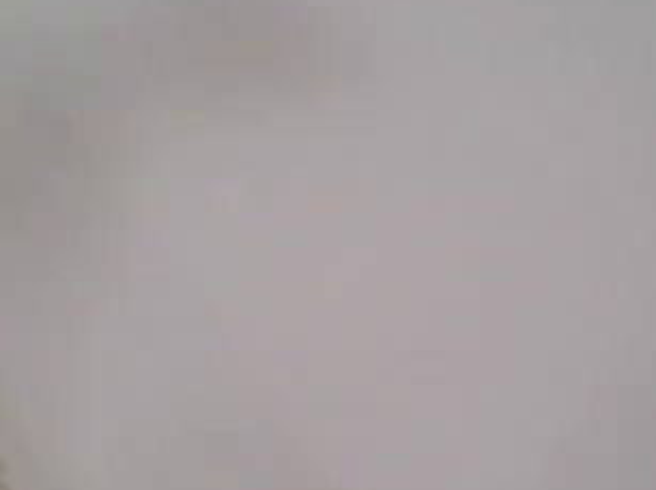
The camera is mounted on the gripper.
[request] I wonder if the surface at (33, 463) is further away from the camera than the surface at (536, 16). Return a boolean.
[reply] True
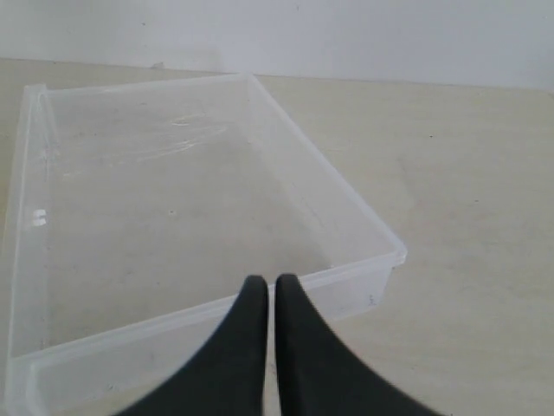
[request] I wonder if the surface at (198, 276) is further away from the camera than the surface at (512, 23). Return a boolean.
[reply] False
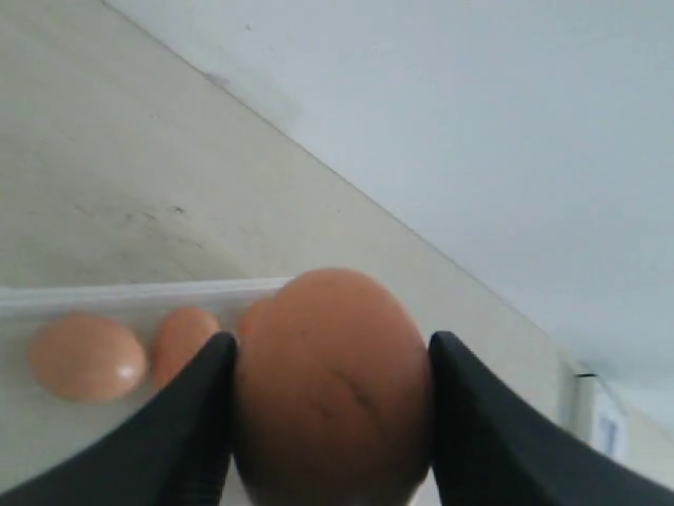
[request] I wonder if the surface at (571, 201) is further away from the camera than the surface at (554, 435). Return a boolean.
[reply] True
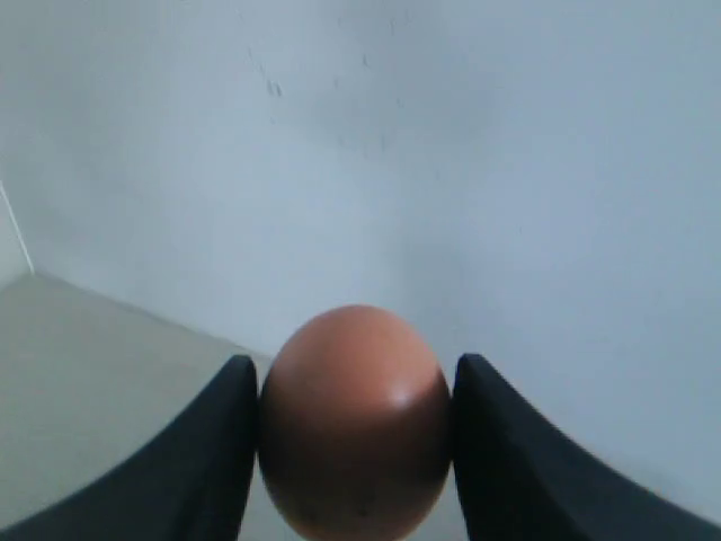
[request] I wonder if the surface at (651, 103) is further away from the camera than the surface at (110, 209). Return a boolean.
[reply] False
